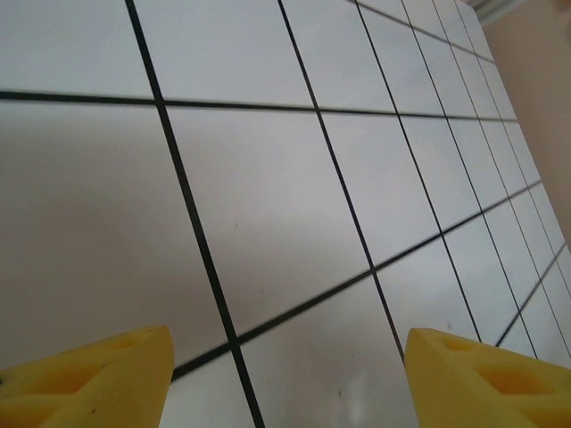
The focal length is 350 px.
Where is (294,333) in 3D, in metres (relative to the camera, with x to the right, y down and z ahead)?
(0.005, 0.052, 0.155)

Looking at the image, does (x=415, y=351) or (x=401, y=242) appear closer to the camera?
(x=415, y=351)

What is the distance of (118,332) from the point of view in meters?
0.110

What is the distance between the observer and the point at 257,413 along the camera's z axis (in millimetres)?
133

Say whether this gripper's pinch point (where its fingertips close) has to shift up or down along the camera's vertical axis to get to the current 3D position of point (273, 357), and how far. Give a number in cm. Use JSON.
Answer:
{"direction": "down", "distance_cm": 2.4}

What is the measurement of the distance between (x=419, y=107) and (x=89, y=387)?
0.321 meters

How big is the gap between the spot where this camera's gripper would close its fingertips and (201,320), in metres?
0.048

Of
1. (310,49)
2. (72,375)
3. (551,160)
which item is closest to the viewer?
(72,375)

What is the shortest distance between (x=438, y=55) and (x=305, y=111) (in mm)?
267

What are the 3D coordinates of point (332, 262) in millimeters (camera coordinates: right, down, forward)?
(25, 24, 183)

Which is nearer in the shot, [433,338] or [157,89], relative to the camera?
[433,338]

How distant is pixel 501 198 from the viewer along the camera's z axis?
1.284 ft

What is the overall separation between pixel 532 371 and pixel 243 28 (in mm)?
191

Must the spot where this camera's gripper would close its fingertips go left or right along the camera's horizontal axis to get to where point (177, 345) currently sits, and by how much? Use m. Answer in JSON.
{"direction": "left", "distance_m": 0.038}

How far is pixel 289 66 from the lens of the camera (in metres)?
0.205

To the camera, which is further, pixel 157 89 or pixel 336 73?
pixel 336 73

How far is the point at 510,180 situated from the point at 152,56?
0.442 metres

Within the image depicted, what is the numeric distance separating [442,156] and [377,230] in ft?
0.465

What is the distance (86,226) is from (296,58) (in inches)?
6.18

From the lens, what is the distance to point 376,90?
26.7 cm

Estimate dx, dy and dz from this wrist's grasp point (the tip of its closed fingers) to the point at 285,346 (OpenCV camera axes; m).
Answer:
(0.000, 0.021, 0.056)

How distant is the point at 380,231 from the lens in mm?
219

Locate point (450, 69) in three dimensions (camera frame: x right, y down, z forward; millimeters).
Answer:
(190, -167, 399)

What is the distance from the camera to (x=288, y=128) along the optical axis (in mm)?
190

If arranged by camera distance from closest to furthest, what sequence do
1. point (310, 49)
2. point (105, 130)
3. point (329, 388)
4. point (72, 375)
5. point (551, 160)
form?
1. point (72, 375)
2. point (105, 130)
3. point (329, 388)
4. point (310, 49)
5. point (551, 160)

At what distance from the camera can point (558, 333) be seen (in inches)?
15.27

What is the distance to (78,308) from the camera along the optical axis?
0.345 ft
